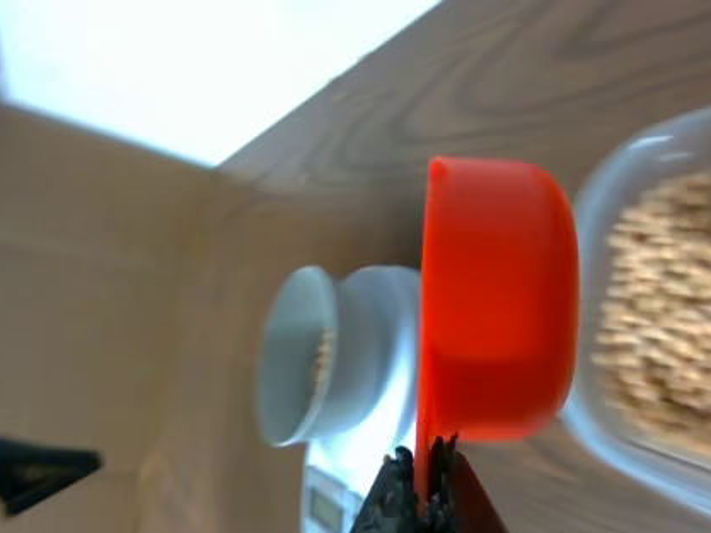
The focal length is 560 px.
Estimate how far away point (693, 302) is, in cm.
18.0
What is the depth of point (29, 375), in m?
0.950
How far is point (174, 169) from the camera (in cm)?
105.8
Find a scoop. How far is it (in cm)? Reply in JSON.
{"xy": [500, 244], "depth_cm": 9.9}
